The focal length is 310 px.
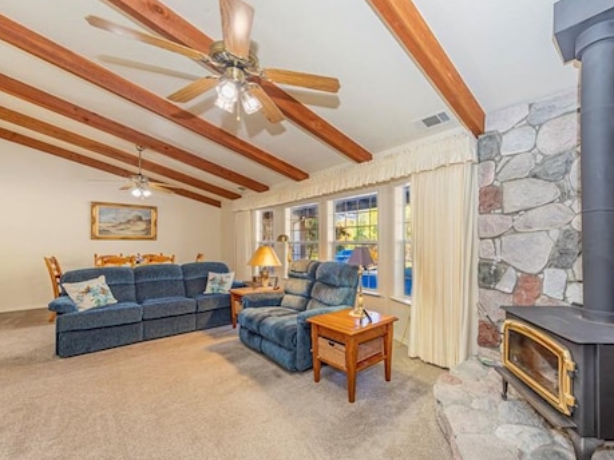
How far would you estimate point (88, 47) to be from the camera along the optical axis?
129 inches

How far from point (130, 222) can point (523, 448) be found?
792cm

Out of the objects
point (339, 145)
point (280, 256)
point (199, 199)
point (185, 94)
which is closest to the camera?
point (185, 94)

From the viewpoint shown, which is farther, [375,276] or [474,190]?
[375,276]

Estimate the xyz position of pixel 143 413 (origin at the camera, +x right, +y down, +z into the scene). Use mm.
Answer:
(-1205, 1409, 2486)

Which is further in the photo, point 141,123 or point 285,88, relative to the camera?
point 141,123

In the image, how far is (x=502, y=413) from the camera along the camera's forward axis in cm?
181

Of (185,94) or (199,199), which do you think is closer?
(185,94)

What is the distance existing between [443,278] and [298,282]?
1805 mm

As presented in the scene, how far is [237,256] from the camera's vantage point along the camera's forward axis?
7716 mm

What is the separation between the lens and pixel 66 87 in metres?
4.15

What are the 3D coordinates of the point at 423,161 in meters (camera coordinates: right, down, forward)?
(1.32, -0.76, 3.30)

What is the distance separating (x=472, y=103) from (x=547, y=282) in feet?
5.56

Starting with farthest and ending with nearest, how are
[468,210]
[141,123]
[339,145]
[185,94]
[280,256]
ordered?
[280,256] → [141,123] → [339,145] → [468,210] → [185,94]

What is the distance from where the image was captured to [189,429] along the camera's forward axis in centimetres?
223

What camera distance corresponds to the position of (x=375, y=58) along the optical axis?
98.6 inches

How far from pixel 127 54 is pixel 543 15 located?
3451 millimetres

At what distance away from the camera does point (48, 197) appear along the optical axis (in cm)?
673

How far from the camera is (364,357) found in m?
2.62

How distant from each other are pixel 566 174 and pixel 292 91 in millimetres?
2609

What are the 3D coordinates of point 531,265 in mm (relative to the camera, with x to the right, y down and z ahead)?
(1956, 307, 2401)

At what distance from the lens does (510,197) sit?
2593 mm

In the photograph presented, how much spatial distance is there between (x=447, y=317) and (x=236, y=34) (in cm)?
295
